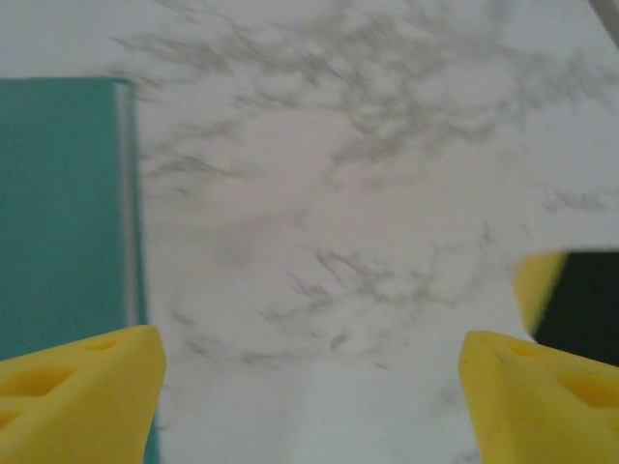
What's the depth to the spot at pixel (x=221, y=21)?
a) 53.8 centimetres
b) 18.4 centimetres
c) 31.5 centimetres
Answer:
c) 31.5 centimetres
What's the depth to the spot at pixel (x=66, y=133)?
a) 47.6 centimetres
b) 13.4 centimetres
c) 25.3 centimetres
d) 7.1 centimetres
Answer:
c) 25.3 centimetres
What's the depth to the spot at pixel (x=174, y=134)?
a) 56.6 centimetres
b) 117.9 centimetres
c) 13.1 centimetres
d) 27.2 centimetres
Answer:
d) 27.2 centimetres
